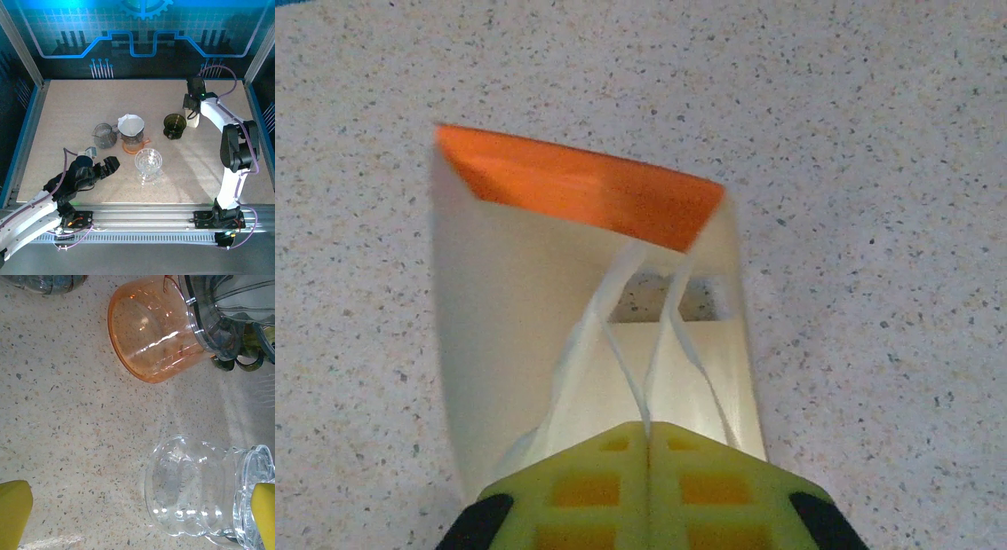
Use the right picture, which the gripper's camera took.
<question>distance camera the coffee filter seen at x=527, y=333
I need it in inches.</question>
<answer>8.2 inches.</answer>
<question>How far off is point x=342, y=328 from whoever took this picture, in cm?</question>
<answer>20.7 centimeters.</answer>
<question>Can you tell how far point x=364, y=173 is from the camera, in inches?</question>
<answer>8.8 inches.</answer>
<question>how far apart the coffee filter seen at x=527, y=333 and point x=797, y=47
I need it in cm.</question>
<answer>20.6 centimeters.</answer>
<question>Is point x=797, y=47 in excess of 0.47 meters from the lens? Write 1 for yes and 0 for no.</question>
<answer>0</answer>
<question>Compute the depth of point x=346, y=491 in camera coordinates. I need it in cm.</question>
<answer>19.0 centimeters.</answer>
